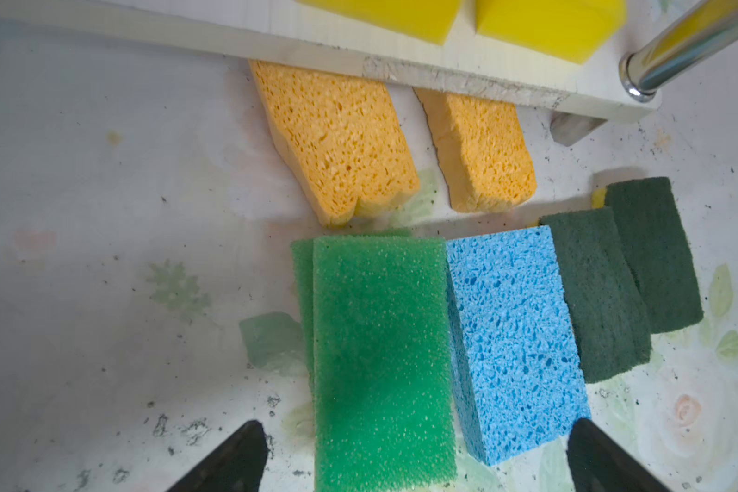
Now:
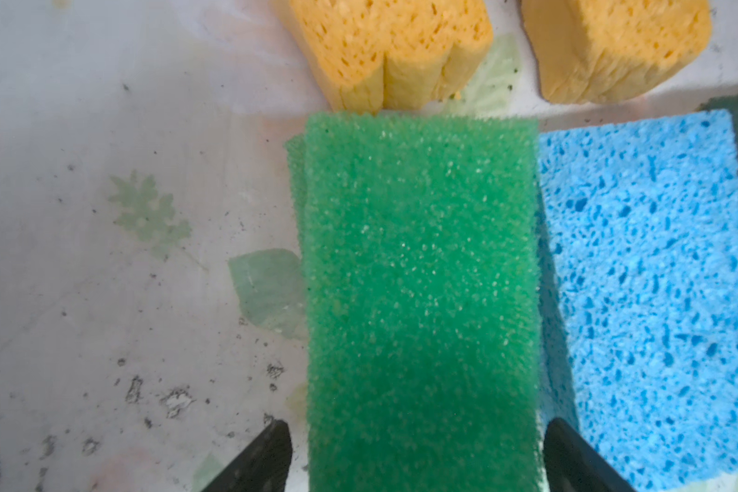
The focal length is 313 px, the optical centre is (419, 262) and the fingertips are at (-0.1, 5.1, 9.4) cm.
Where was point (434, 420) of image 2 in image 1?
[392, 415]
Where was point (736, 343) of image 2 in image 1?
[561, 357]
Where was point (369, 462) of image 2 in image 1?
[353, 444]
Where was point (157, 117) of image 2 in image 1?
[187, 220]
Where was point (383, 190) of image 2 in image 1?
[360, 280]
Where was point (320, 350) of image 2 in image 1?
[324, 377]
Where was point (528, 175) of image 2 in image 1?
[441, 268]
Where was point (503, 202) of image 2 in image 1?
[428, 284]
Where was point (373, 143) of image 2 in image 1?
[354, 253]
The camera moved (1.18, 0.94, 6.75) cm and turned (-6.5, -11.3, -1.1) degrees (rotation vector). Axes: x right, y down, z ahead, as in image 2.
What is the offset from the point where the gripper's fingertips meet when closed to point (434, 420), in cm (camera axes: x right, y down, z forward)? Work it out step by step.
Match in image 1: (392, 415)
Lens distortion: small, but non-square pixels can throw off triangulation
Estimated depth ~ 8.7 cm
Right of the camera ~ 0.4 cm
Down from the camera ~ 4.2 cm
From the fingertips = (right, down, depth) - fingertips = (0.4, 4.2, 8.7) - (-0.1, 5.1, 9.4) = (0.5, -0.9, -0.7) cm
Between the fingers? maybe
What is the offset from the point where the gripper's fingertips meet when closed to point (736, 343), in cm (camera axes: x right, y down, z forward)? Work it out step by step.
Match in image 1: (561, 357)
Lens distortion: small
With the camera's turn undone = (561, 357) rotated by (6.5, 11.3, 1.1) degrees = (636, 332)
Disparity in x = 636 - 736 = -100 px
Pixels from centre = 636 - 419 = 217 px
Depth = (focal length * move right - pixels from centre * move ahead) / disparity = (313 * 1.18 - 217 * 6.75) / (-100) = (369.34 - 1464.75) / (-100) = -1095.41 / (-100) = 11.0 cm
Right of the camera = (x - centre x) * depth / focal length = (736 - 419) * 11.0 / 313 = 11.1 cm
Down from the camera = (y - centre y) * depth / focal length = (343 - 262) * 11.0 / 313 = 2.8 cm
From the fingertips = (right, down, depth) - fingertips = (11.1, 2.8, 11.0) - (-0.1, 5.1, 9.4) = (11.2, -2.3, 1.6) cm
Between the fingers? no
